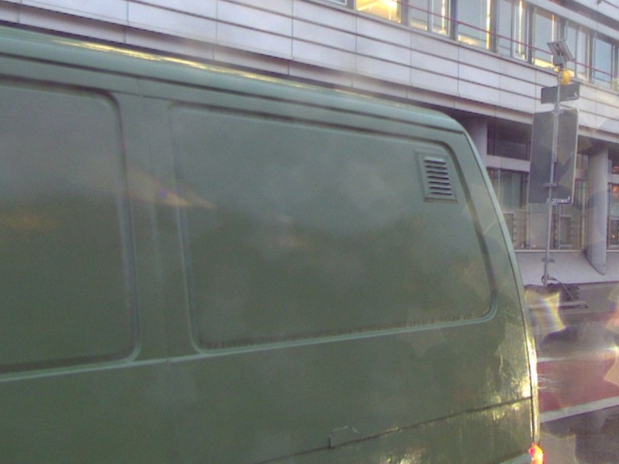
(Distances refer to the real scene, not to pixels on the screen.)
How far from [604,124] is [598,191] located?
6.78ft

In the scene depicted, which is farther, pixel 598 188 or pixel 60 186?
pixel 598 188

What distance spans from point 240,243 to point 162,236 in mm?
156

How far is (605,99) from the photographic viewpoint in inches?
757

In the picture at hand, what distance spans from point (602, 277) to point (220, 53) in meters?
20.5

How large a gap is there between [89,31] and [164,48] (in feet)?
0.56

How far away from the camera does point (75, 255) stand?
138 centimetres

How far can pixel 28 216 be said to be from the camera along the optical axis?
137 cm

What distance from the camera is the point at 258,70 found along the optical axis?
5.48 feet

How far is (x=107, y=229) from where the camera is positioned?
1.27 metres

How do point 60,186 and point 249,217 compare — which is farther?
point 249,217

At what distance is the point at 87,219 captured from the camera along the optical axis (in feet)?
4.19

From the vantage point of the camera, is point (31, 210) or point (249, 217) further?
point (249, 217)

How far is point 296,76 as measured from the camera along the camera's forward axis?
1827 mm

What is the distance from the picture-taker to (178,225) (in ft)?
4.33

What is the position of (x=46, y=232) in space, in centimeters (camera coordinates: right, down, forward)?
(-44, 0, 125)

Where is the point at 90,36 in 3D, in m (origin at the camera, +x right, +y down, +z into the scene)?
(-0.45, -0.39, 1.51)

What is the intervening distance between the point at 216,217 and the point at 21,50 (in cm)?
44

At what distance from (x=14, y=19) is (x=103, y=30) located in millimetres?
168

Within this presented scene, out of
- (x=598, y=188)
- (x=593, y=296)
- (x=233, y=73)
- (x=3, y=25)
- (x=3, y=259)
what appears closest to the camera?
(x=3, y=259)

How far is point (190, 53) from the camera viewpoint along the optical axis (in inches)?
65.1

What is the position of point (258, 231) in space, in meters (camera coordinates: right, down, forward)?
(-0.10, 0.00, 1.43)

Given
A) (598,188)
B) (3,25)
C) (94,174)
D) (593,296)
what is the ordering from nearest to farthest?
(94,174) → (3,25) → (593,296) → (598,188)
